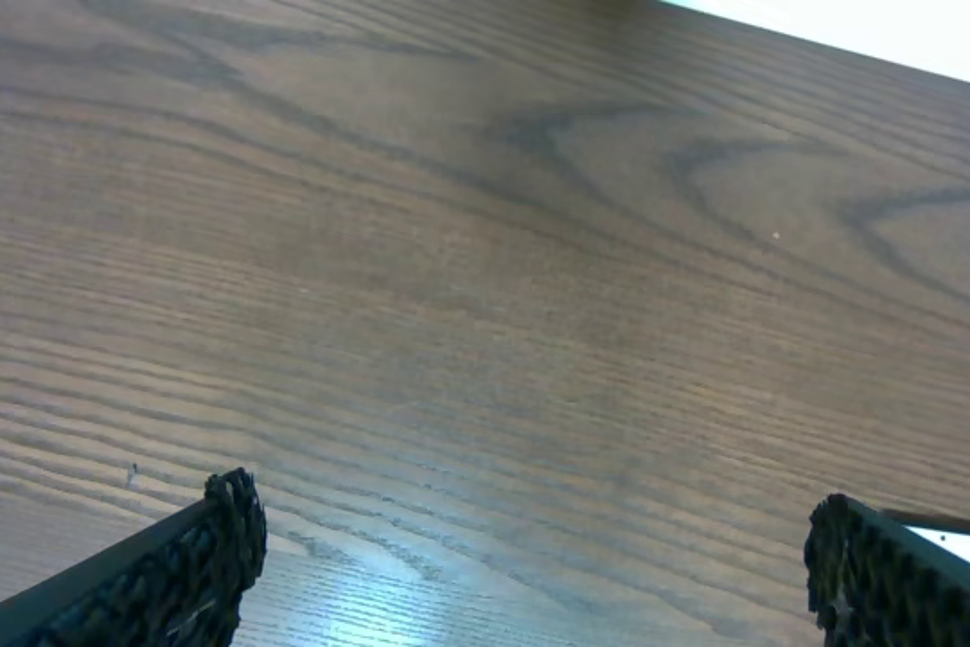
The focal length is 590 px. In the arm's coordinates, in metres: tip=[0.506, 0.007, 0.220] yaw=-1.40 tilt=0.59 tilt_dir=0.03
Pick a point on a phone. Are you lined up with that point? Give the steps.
Phone: at (965, 538)
Going straight down, the gripper lands at: (493, 439)
Offset right in the image ~ 0.264 m
Offset up in the image ~ -0.053 m
Image right, in the arm's axes = (cos(yaw), sin(yaw)) = (cos(-1.40), sin(-1.40)) = (0.170, -0.985)
Image up, in the arm's axes = (-sin(yaw), cos(yaw)) = (0.985, 0.170)
Move = offset right * image right + offset up * image up = 0.264 * (0.170, -0.985) + (-0.053) * (0.985, 0.170) = (-0.007, -0.269) m
New position = tip + move = (0.506, 0.007) + (-0.007, -0.269) = (0.499, -0.262) m
Length of the move = sqrt((-0.007)**2 + (-0.269)**2) = 0.269 m
Lined up (within 0.02 m)? 0.269 >= 0.02, so no
